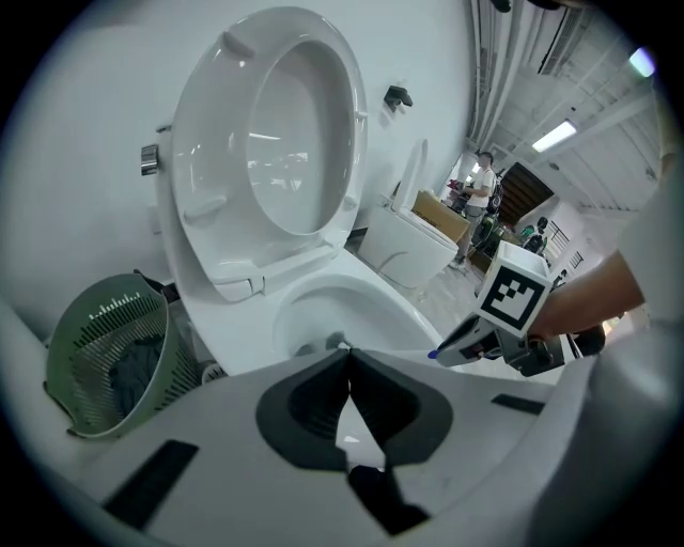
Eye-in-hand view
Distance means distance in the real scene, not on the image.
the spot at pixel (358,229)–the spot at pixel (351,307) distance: 111.8 centimetres
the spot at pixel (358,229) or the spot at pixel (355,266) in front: the spot at pixel (355,266)
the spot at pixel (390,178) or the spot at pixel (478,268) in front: the spot at pixel (390,178)
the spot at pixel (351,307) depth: 44.0 centimetres
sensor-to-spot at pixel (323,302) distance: 42.9 centimetres
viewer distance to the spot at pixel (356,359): 9.4 centimetres
